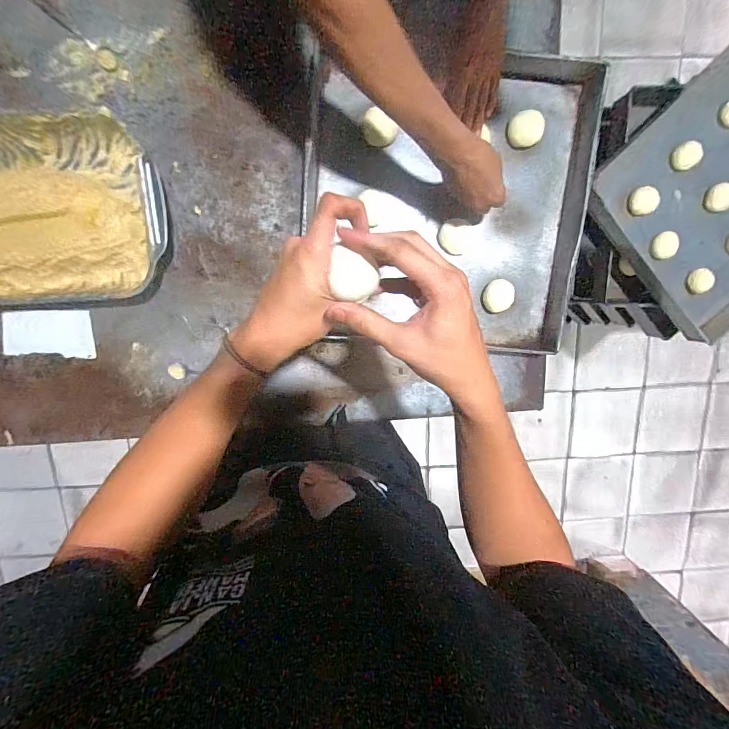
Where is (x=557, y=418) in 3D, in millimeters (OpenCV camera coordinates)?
(782, 220, 1500)

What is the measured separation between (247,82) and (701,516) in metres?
2.227

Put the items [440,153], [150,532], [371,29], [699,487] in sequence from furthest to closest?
[699,487], [440,153], [371,29], [150,532]

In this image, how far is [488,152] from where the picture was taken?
0.493 metres

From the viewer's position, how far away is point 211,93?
1.987ft

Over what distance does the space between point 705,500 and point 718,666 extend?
717 mm

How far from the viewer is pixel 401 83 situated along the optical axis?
0.442 metres

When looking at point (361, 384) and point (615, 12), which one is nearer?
point (361, 384)

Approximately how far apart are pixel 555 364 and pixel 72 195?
1.515m

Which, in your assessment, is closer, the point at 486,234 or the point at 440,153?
the point at 440,153

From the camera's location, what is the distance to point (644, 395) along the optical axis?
1.458 metres

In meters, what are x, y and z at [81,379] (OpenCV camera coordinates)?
(-0.519, 0.028, 0.679)

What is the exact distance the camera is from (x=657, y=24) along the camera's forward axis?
130.0 cm

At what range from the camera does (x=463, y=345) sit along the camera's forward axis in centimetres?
30.0

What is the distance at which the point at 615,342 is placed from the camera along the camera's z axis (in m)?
1.394

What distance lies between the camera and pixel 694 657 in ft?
3.772

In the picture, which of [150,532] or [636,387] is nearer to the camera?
[150,532]

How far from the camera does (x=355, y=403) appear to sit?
27.88 inches

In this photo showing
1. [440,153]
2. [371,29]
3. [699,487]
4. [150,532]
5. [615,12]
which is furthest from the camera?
[699,487]

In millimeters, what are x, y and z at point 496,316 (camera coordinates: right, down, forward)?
(246, -89, 691)

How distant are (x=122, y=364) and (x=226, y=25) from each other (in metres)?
0.586

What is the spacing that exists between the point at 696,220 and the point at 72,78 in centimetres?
123.1

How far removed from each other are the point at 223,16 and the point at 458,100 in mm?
392
